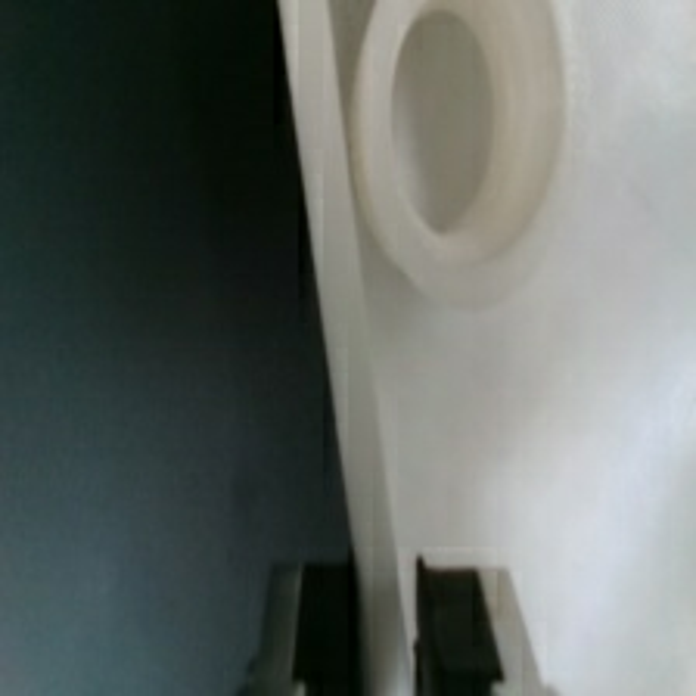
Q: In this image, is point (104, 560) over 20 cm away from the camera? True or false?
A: False
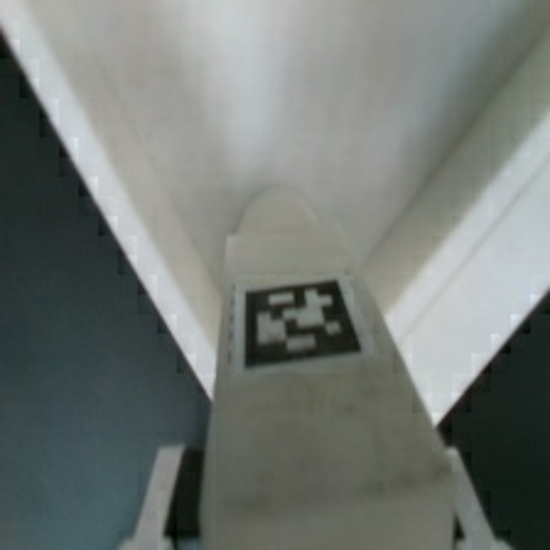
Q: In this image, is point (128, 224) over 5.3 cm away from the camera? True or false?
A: True
